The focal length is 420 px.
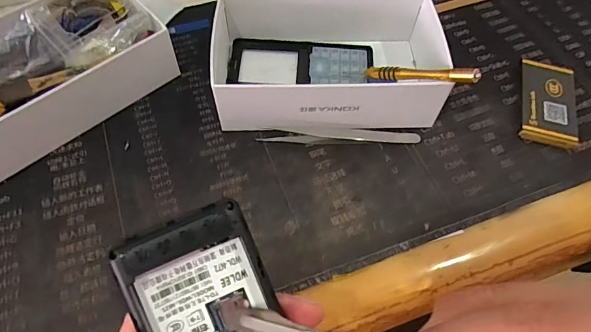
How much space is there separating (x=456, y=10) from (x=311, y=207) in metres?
0.267

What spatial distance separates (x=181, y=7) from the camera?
0.411 metres

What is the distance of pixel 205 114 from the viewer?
13.58 inches

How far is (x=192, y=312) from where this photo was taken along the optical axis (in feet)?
0.567

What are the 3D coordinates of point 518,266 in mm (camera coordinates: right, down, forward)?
(160, 72, 298)

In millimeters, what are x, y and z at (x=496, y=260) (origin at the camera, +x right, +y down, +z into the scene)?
(143, 67, 296)

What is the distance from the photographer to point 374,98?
311 mm

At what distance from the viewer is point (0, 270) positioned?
27.9cm

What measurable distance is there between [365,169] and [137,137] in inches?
7.17

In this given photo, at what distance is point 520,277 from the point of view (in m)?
0.300

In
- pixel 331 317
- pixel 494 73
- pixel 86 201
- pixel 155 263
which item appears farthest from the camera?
pixel 494 73

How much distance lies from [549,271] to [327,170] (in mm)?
178

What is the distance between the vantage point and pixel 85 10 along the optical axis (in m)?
0.334

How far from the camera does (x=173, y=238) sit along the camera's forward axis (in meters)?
0.163

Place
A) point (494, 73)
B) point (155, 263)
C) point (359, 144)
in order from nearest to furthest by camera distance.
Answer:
point (155, 263) < point (359, 144) < point (494, 73)

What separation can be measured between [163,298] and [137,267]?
19 mm

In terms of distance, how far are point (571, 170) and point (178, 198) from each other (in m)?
0.305

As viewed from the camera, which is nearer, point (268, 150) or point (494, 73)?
point (268, 150)

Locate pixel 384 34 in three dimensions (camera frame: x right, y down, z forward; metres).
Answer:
(0.083, -0.123, 0.388)

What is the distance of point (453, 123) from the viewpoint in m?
0.346

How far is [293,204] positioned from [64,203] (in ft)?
0.542

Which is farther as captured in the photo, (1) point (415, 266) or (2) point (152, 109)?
(2) point (152, 109)
